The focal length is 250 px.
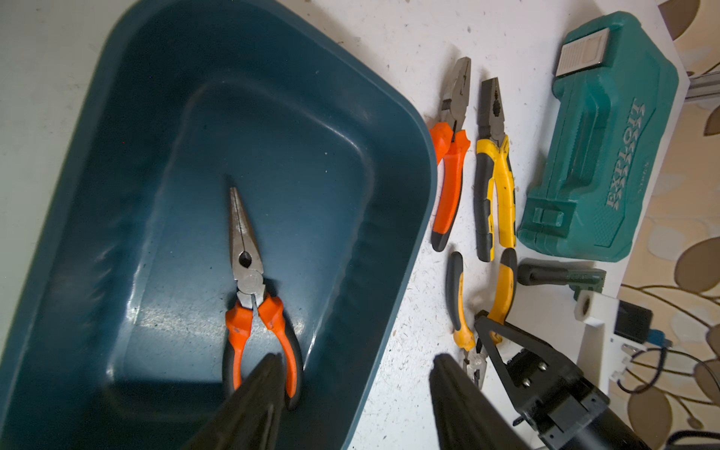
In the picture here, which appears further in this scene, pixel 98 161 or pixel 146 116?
pixel 146 116

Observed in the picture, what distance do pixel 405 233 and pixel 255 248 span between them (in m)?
0.10

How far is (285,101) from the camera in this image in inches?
6.72

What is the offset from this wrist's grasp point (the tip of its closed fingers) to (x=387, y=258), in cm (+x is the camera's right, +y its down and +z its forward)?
(2.0, -2.6, 8.9)

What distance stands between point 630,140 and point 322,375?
41.6 cm

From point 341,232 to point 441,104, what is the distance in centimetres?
14.6

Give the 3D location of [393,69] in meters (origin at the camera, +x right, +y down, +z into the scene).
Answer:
(0.028, -0.118, 0.206)

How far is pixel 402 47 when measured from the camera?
0.21 metres

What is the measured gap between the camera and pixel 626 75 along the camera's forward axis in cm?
26.4

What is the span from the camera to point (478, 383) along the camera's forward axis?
317 mm

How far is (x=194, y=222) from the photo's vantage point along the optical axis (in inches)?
6.33

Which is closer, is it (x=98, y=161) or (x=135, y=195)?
(x=98, y=161)

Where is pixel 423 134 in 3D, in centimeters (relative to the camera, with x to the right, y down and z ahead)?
(3.9, -5.0, 15.1)

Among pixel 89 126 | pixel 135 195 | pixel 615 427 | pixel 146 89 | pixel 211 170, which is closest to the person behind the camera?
pixel 89 126

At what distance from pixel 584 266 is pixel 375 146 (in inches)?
17.07

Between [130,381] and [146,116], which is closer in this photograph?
[146,116]

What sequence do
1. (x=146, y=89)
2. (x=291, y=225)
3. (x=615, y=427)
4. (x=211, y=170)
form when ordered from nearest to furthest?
(x=146, y=89)
(x=211, y=170)
(x=291, y=225)
(x=615, y=427)

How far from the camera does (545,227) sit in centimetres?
28.7

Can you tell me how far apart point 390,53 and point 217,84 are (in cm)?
13.1

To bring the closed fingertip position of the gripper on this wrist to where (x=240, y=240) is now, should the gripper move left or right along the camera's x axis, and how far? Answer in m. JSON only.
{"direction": "left", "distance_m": 0.078}

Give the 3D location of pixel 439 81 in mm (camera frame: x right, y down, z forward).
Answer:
(72, -120, 228)

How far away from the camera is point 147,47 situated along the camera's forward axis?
99 millimetres

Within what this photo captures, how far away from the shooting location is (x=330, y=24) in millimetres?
178

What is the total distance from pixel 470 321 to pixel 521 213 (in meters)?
0.14

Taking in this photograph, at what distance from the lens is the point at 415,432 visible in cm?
30.0

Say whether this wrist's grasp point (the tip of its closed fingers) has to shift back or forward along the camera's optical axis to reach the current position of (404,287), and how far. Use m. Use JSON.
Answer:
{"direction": "forward", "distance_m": 0.071}

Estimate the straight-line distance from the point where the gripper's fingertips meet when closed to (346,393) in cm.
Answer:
10.5
